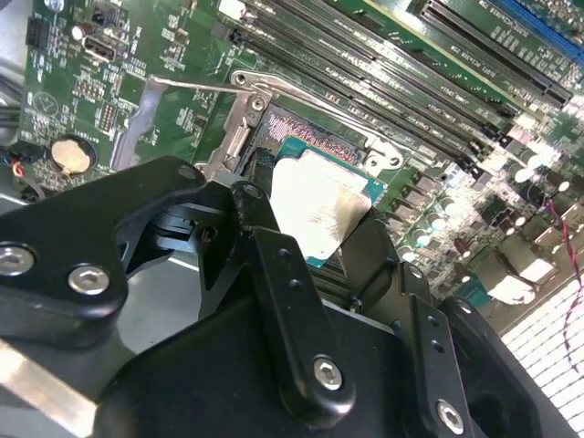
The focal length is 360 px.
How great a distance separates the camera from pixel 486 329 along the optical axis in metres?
0.10

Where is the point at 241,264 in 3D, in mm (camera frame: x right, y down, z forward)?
(-12, 11, 89)

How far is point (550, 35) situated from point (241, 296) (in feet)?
0.60

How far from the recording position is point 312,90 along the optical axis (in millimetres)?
181

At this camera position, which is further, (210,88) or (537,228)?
(537,228)

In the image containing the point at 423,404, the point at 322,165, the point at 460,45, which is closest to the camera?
the point at 423,404

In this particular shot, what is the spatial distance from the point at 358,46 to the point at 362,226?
8.6cm

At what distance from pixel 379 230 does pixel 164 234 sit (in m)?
0.08

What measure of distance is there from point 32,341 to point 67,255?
0.01m

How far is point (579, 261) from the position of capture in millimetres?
203

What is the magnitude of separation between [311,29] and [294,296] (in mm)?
135

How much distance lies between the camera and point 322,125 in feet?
0.62

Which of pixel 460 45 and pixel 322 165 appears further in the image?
pixel 460 45

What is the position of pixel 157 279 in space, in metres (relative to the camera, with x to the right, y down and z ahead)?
(-0.079, 0.037, 0.216)

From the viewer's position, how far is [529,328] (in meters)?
0.21

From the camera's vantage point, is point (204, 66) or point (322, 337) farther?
point (204, 66)

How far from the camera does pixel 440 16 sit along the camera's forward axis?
0.524 ft

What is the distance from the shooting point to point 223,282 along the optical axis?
0.10m

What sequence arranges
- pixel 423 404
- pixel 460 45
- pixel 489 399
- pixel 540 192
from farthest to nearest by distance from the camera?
pixel 540 192 > pixel 460 45 > pixel 489 399 > pixel 423 404

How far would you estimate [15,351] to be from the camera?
2.11 inches

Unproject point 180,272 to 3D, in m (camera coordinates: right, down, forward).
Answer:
(-0.069, 0.035, 0.228)

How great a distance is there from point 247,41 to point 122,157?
0.259ft

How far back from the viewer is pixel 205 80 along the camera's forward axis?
0.18 metres
